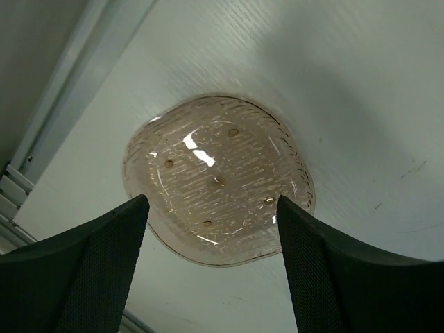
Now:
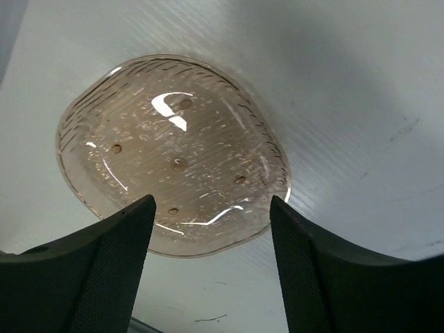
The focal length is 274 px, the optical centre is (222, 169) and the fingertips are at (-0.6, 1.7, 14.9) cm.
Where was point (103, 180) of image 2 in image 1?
[152, 189]
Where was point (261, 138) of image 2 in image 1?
[293, 165]
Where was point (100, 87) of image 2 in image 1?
[168, 113]
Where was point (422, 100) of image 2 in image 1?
[427, 146]
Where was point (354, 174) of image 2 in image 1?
[369, 204]
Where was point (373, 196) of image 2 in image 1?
[385, 226]
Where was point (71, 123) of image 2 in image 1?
[140, 138]
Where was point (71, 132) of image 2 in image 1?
[137, 146]
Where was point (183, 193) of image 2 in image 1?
[218, 208]
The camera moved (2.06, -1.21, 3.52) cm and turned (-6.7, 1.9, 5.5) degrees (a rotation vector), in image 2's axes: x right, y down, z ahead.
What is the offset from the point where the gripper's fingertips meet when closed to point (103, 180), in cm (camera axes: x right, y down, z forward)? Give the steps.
Same point in image 1: (152, 189)
Lens distortion: small
Corrected for the turn = (152, 189) rotated by (6.7, -1.9, -5.5) degrees = (143, 164)
Shift in x = 143 - 103 = 40 px
Pixels from centre = 143 - 222 = -79 px
Depth = (focal length * move right - pixels from centre * move ahead) / shift = (274 * 2.06 - (-79) * 3.52) / 40 = (564.44 - (-278.08)) / 40 = 842.52 / 40 = 21.1 cm
Right of the camera = (x - centre x) * depth / focal length = (103 - 222) * 21.1 / 274 = -9.2 cm
Down from the camera = (y - centre y) * depth / focal length = (180 - 169) * 21.1 / 274 = 0.8 cm
Offset = (right, down, depth) - fingertips = (-9.2, 0.8, 21.1) - (-0.6, 1.7, 14.9) = (-8.6, -0.9, 6.2) cm
Between the fingers? no
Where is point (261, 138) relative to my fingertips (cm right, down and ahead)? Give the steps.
Same point in image 1: (293, 165)
Lens distortion: small
Corrected for the turn = (293, 165) rotated by (6.7, -1.9, -5.5) degrees = (282, 127)
Shift in x = 282 - 261 = 21 px
Pixels from centre = 282 - 222 = 60 px
Depth = (focal length * move right - pixels from centre * move ahead) / shift = (274 * 2.06 - 60 * 3.52) / 21 = (564.44 - 211.2) / 21 = 353.24 / 21 = 16.8 cm
Right of the camera = (x - centre x) * depth / focal length = (261 - 222) * 16.8 / 274 = 2.4 cm
Down from the camera = (y - centre y) * depth / focal length = (138 - 169) * 16.8 / 274 = -1.9 cm
Offset = (right, down, depth) - fingertips = (2.4, -1.9, 16.8) - (-0.6, 1.7, 14.9) = (3.0, -3.6, 1.9) cm
Between the fingers? no
